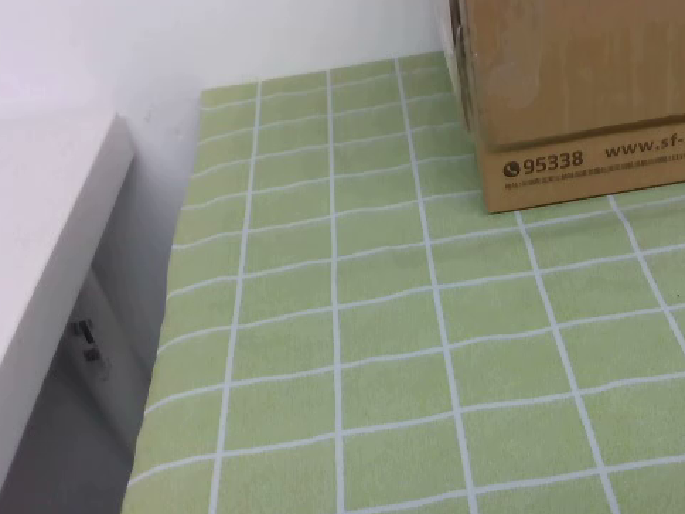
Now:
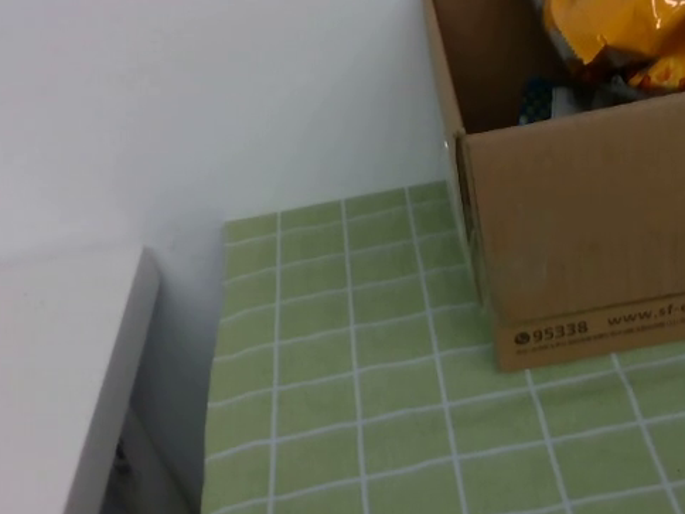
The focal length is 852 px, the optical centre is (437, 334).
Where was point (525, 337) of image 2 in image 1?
[515, 168]
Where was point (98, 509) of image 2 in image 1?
[51, 351]
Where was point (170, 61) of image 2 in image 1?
out of view
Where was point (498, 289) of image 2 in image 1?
[487, 100]
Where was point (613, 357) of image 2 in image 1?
[610, 199]
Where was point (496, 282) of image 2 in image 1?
[484, 90]
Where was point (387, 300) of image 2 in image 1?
[369, 155]
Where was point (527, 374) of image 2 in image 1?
[516, 215]
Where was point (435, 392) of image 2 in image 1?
[416, 233]
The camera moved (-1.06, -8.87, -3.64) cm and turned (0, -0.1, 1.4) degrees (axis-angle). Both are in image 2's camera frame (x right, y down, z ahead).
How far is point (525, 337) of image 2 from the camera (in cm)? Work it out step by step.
In image 1: (515, 168)
Lens distortion: small
With the camera's turn undone = (515, 168) rotated by (0, 0.1, -1.4) degrees = (512, 166)
Disparity in y = 166 - 337 = -171 px
Pixels from centre = 166 - 334 = -168 px
Depth = (focal length · move down - pixels from centre · move ahead) / disparity = (852 · (-8.87) - (-168) · (-3.64)) / (-171) = (-7557.24 - 611.52) / (-171) = -8168.76 / (-171) = 47.8 cm
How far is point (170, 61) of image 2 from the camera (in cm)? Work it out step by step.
In image 1: out of view, so can't triangulate
Estimated depth ≈ 58.5 cm
